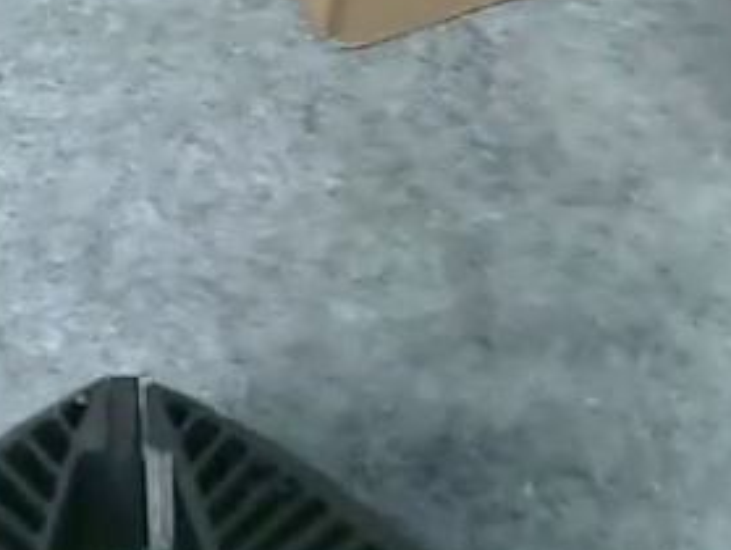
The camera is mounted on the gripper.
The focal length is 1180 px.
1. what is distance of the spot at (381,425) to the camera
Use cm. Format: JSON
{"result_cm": 19.2}
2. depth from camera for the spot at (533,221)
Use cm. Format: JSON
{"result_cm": 21.3}
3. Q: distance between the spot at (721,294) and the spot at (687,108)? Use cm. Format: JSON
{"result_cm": 3.8}
